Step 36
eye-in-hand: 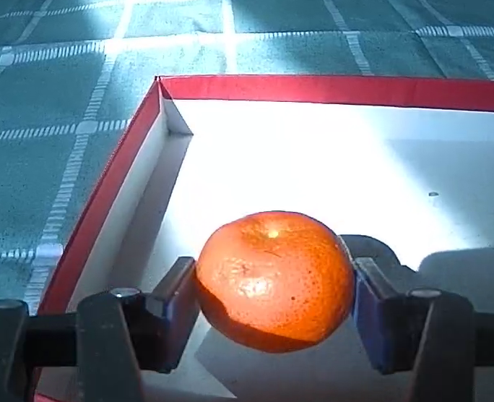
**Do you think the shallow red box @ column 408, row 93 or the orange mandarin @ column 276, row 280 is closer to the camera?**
The orange mandarin.

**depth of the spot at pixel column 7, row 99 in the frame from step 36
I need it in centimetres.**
33.5 cm.

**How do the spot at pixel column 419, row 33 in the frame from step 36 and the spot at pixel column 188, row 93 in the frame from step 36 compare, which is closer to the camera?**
The spot at pixel column 188, row 93 in the frame from step 36.

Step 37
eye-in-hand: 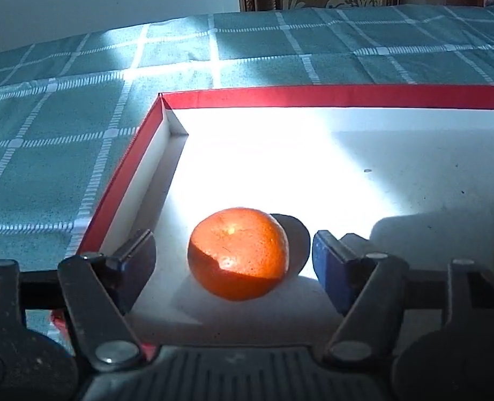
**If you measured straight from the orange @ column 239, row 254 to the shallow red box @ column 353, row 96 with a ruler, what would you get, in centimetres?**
15.7 cm.

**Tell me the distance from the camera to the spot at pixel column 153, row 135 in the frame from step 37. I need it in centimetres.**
25.5 cm.

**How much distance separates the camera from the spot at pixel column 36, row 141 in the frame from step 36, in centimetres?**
29.8 cm.

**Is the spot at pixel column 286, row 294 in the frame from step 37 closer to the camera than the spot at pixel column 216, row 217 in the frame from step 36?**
Yes.

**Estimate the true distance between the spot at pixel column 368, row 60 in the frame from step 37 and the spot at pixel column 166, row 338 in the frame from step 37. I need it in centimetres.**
32.5 cm.

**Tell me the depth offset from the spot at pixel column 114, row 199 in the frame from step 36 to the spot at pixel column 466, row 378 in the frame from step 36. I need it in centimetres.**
-14.9 cm.

